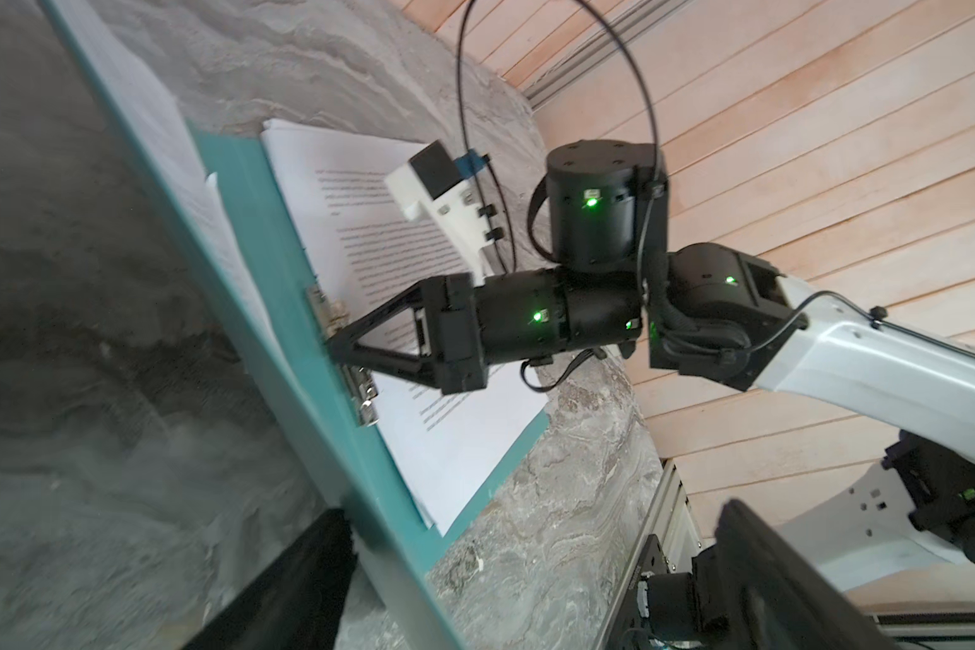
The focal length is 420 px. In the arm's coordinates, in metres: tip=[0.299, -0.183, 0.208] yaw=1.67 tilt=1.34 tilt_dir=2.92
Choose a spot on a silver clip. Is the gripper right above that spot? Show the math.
Silver clip: pixel (329, 313)
Where the gripper would land: (164, 607)
Gap right in the picture ≈ 0.022 m
Gap up in the picture ≈ 0.160 m
Picture right, in the arm's axes = (cos(yaw), sin(yaw)) = (cos(1.67), sin(1.67)) = (-0.099, 0.995)
Picture up, in the arm's axes = (-sin(yaw), cos(yaw)) = (-0.995, -0.099)
Move = gap right * picture right + gap up * picture up = 0.022 * (-0.099, 0.995) + 0.160 * (-0.995, -0.099) = (-0.161, 0.006) m
Target = tip + move = (0.299, -0.183) + (-0.161, 0.006) = (0.138, -0.177) m
Length of the move = sqrt((-0.161)^2 + 0.006^2) = 0.161 m
Lined up (within 0.02 m)? 0.161 >= 0.02, so no
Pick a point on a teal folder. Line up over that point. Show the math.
Teal folder: pixel (278, 265)
Where the gripper would land: (164, 607)
Gap right in the picture ≈ -0.020 m (measured in the arm's xy plane; from this camera angle, the point appears right of the landing spot)
Gap up in the picture ≈ 0.171 m
Picture right, in the arm's axes = (cos(yaw), sin(yaw)) = (cos(1.67), sin(1.67)) = (-0.099, 0.995)
Picture up, in the arm's axes = (-sin(yaw), cos(yaw)) = (-0.995, -0.099)
Move = gap right * picture right + gap up * picture up = -0.020 * (-0.099, 0.995) + 0.171 * (-0.995, -0.099) = (-0.168, -0.037) m
Target = tip + move = (0.299, -0.183) + (-0.168, -0.037) = (0.131, -0.220) m
Length of the move = sqrt((-0.168)^2 + (-0.037)^2) = 0.172 m
Already lined up (within 0.02 m)? 0.172 >= 0.02, so no
